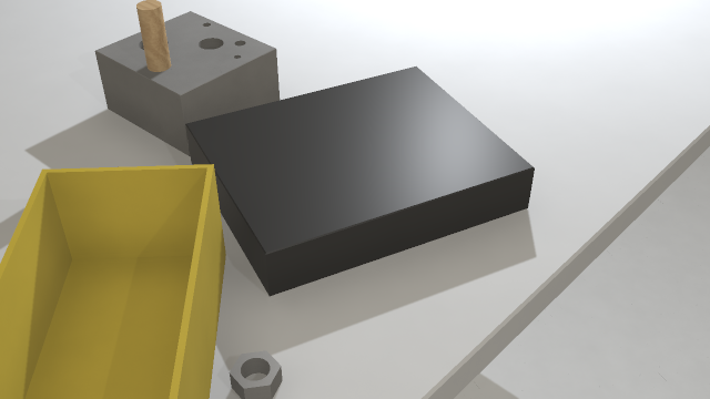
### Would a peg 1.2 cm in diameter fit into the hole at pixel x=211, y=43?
yes

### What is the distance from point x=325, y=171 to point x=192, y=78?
about 14.8 cm

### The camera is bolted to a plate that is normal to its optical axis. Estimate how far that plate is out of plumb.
about 38°

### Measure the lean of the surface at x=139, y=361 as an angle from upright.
about 90°

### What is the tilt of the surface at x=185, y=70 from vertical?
about 90°

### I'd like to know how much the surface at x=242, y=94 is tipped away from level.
about 90°

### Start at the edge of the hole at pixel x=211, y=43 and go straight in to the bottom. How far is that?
about 0.9 cm

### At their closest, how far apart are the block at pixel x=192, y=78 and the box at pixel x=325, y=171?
about 1.0 cm

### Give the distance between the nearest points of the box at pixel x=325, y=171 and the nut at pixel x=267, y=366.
about 5.7 cm

